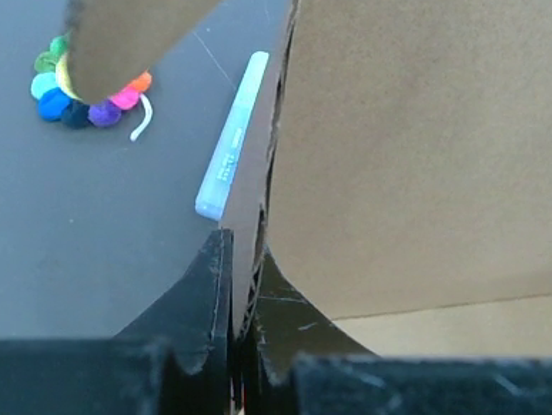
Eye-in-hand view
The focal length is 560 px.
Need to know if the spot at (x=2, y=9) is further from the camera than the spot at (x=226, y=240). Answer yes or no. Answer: Yes.
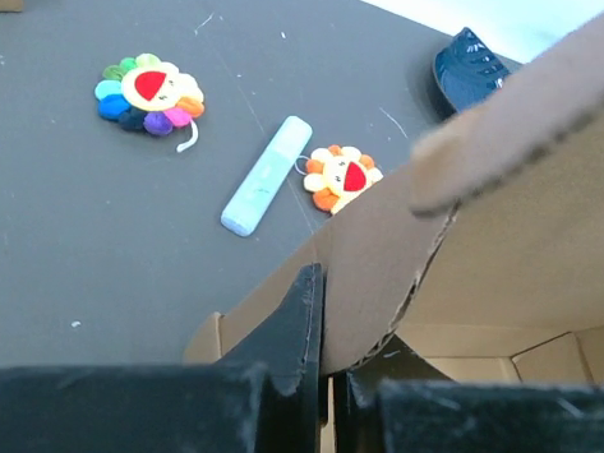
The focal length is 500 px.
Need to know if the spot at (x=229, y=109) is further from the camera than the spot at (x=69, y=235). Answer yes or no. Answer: Yes.
